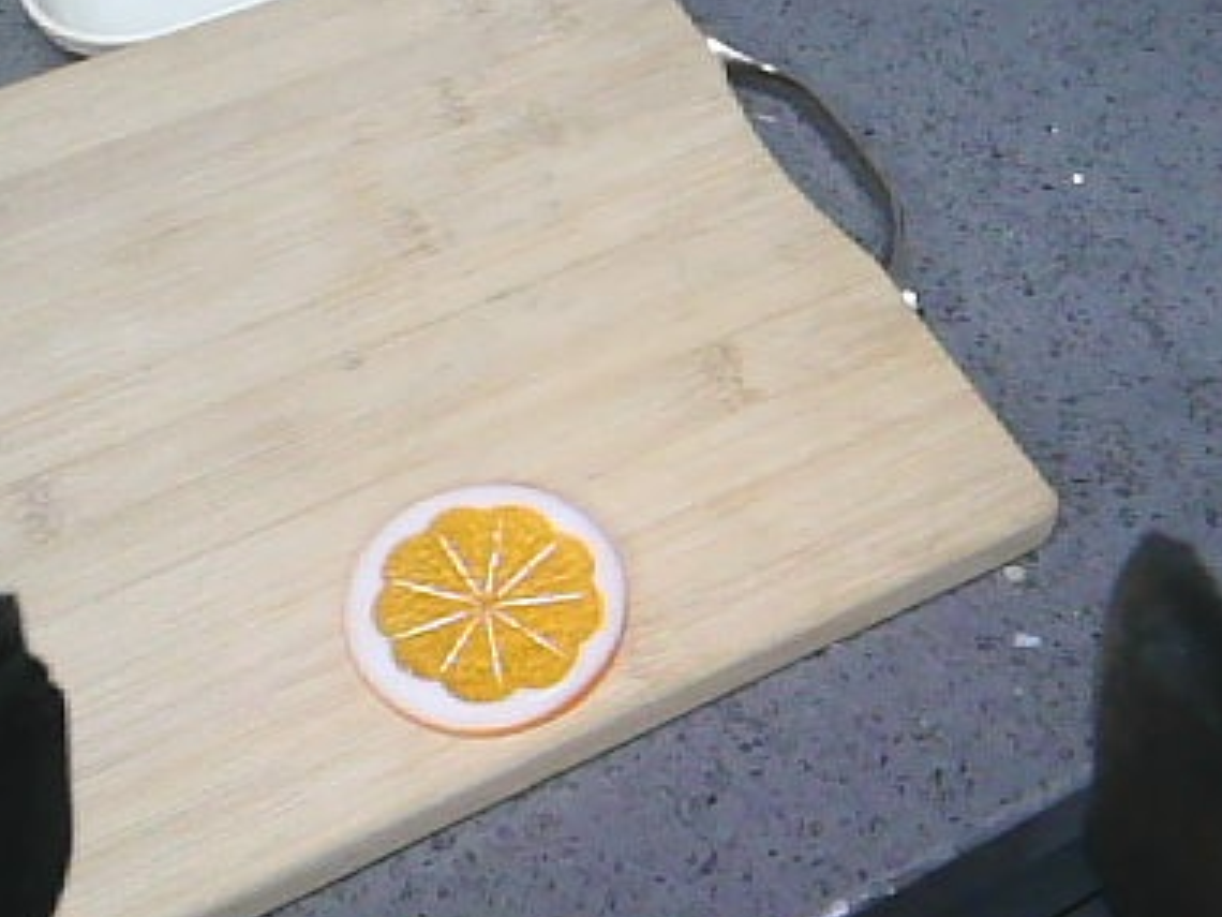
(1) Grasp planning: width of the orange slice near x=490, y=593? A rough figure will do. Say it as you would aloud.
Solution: Fifty-eight millimetres.
